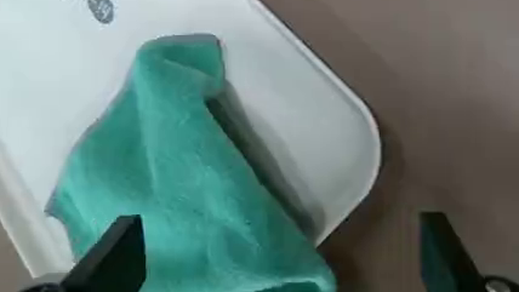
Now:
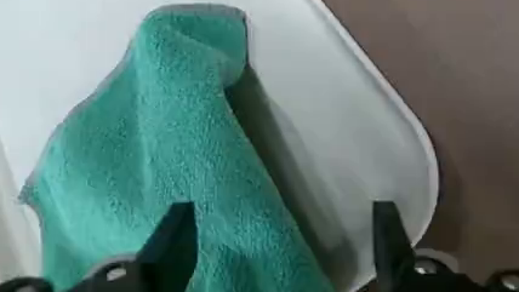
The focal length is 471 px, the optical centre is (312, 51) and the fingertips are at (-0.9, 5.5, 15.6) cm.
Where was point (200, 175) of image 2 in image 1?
[196, 170]
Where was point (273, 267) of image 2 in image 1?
[257, 230]
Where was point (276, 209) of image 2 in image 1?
[255, 188]
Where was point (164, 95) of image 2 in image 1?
[160, 111]
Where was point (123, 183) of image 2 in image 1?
[140, 180]
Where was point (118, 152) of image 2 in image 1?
[128, 158]
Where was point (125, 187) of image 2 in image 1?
[142, 182]
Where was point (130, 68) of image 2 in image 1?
[130, 93]
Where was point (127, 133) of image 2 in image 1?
[134, 144]
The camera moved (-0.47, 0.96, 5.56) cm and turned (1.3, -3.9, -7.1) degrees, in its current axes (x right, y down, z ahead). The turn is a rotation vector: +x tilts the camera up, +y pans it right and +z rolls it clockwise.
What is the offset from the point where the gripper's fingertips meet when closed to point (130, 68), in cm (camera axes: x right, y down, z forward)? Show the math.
Match in image 1: (130, 93)
Lens distortion: small
Corrected for the turn = (130, 93) rotated by (-1.3, 3.9, 7.1) degrees = (161, 82)
Disparity in x = 161 - 130 = 31 px
Pixels from centre = 161 - 312 = -151 px
Depth = (focal length * move right - pixels from centre * move ahead) / disparity = (471 * (-0.47) - (-151) * 5.56) / 31 = (-221.37 - (-839.56)) / 31 = 618.19 / 31 = 19.9 cm
Right of the camera = (x - centre x) * depth / focal length = (130 - 312) * 19.9 / 471 = -7.7 cm
Down from the camera = (y - centre y) * depth / focal length = (68 - 51) * 19.9 / 471 = 0.7 cm
From the fingertips = (right, down, depth) - fingertips = (-7.7, 0.7, 19.9) - (-0.9, 5.5, 15.6) = (-6.8, -4.8, 4.3) cm
Would closing now pinch that exact spot? no
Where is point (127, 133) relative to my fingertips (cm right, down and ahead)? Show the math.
Match in image 1: (134, 144)
Lens distortion: small
Corrected for the turn = (134, 144) rotated by (-1.3, 3.9, 7.1) degrees = (159, 132)
Disparity in x = 159 - 127 = 32 px
Pixels from centre = 159 - 312 = -153 px
Depth = (focal length * move right - pixels from centre * move ahead) / disparity = (471 * (-0.47) - (-153) * 5.56) / 32 = (-221.37 - (-850.68)) / 32 = 629.31 / 32 = 19.7 cm
Right of the camera = (x - centre x) * depth / focal length = (127 - 312) * 19.7 / 471 = -7.7 cm
Down from the camera = (y - centre y) * depth / focal length = (133 - 51) * 19.7 / 471 = 3.4 cm
From the fingertips = (right, down, depth) - fingertips = (-7.7, 3.4, 19.7) - (-0.9, 5.5, 15.6) = (-6.8, -2.1, 4.1) cm
Would closing now pinch that exact spot? no
